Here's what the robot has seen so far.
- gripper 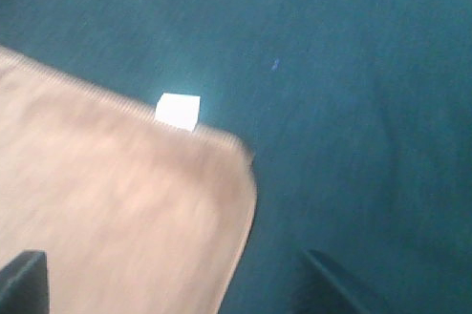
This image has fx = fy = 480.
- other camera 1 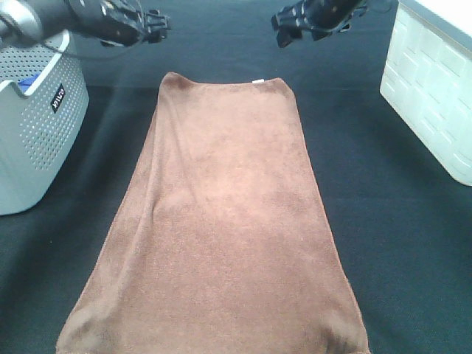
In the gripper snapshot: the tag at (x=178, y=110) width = 0.029 m.
